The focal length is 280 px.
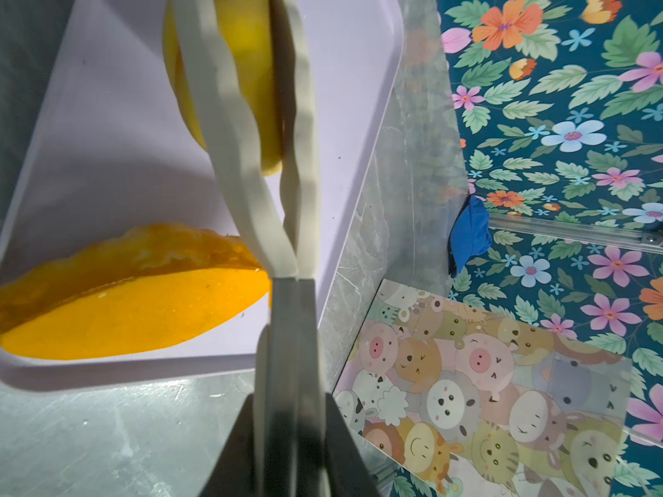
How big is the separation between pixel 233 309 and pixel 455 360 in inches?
11.97

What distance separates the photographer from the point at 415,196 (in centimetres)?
50.9

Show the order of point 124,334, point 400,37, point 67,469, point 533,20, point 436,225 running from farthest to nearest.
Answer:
point 436,225, point 533,20, point 400,37, point 67,469, point 124,334

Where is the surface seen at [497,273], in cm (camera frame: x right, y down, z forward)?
(49.1, 7.4, 92.2)

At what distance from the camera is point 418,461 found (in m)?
0.340

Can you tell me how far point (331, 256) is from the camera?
1.066 ft

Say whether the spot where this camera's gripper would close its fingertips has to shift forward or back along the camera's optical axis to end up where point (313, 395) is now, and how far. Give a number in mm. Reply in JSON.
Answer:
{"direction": "back", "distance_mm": 23}

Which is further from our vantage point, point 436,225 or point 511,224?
point 511,224

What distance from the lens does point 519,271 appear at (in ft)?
2.952

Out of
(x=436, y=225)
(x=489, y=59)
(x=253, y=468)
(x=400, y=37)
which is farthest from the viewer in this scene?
(x=436, y=225)

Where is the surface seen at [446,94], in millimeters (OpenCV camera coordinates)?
(196, -253, 525)

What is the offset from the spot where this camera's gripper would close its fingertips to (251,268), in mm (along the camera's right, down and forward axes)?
(-31, -41, 60)

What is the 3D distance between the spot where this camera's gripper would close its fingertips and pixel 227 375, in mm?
176

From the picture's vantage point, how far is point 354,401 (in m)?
0.398

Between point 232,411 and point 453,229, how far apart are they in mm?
668

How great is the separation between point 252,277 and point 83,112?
4.53 inches

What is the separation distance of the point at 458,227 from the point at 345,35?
596 millimetres

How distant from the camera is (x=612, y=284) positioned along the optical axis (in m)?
0.805

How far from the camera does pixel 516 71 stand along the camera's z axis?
20.46 inches

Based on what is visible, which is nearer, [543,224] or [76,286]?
[76,286]

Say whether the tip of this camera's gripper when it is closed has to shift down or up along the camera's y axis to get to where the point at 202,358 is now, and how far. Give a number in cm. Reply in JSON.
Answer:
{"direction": "down", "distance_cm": 3.0}

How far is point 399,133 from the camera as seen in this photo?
41.3 cm

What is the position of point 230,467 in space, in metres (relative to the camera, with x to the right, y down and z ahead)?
(-0.023, 0.048, 0.061)

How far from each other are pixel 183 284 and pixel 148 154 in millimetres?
79

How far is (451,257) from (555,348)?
0.461m

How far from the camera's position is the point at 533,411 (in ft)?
1.039
